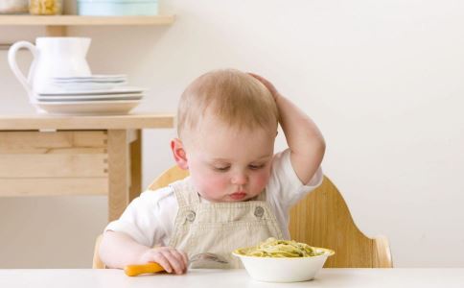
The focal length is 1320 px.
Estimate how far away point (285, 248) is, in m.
1.452
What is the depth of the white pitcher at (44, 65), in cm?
258.0
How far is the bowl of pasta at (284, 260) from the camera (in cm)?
141.0
